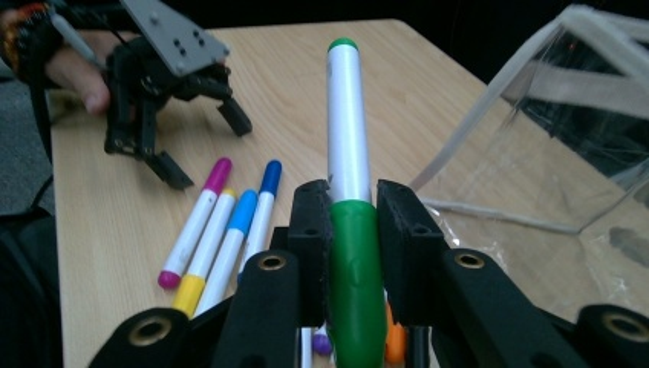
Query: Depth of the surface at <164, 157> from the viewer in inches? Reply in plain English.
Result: 11.1in from the camera.
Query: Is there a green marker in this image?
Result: Yes
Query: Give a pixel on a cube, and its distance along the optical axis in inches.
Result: I can't spot any cube.
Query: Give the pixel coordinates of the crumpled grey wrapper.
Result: This photo doesn't show any crumpled grey wrapper.
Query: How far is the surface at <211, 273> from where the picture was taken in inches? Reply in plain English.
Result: Close to 9.8in.
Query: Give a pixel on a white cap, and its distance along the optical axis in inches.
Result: I don't see a white cap.
